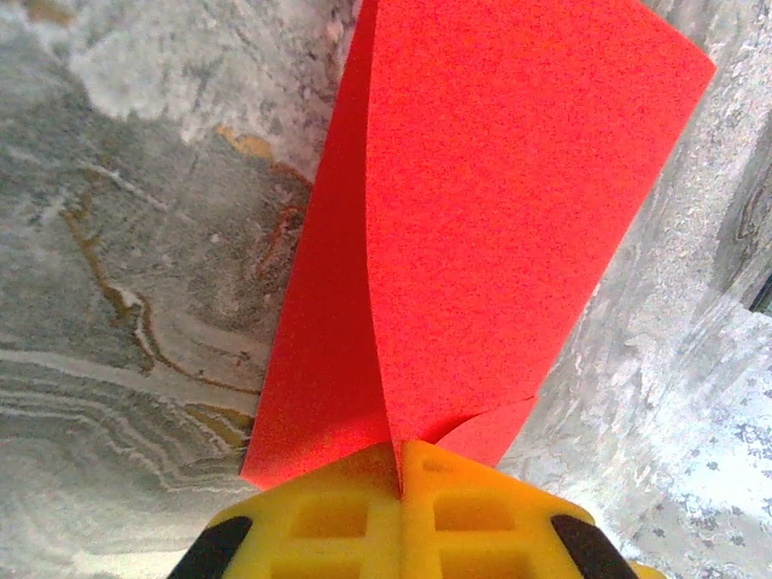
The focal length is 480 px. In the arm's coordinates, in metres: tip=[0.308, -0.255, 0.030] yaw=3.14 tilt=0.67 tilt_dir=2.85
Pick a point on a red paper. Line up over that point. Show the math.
Red paper: at (483, 217)
Going straight down, the gripper lands at: (368, 433)
Error right in the picture ≈ 0.029 m
Error up in the picture ≈ 0.041 m
Picture right, in the arm's axes = (cos(yaw), sin(yaw)) = (cos(3.14), sin(3.14)) = (-1.000, 0.002)
Picture up, in the arm's axes = (-sin(yaw), cos(yaw)) = (-0.002, -1.000)
Move = error right × picture right + error up × picture up = 0.029 × (-1.000, 0.002) + 0.041 × (-0.002, -1.000) = (-0.029, -0.041) m
Goal = tip + move = (0.308, -0.255) + (-0.029, -0.041) = (0.279, -0.296) m
Length of the move = √((-0.029)² + (-0.041)²) = 0.050 m
Already lined up (within 0.02 m)? 0.050 ≥ 0.02, so no
